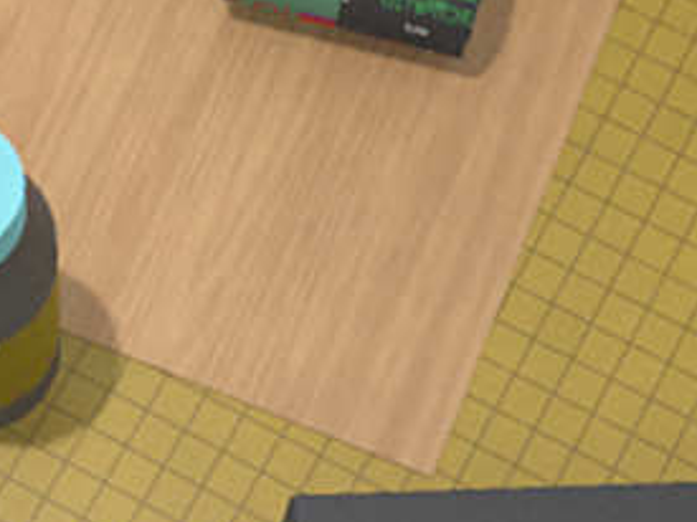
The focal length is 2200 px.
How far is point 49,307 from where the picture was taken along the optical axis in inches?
18.46

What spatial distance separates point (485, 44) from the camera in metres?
0.561

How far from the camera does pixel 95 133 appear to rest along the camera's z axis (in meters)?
0.541

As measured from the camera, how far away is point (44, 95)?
54.3 cm
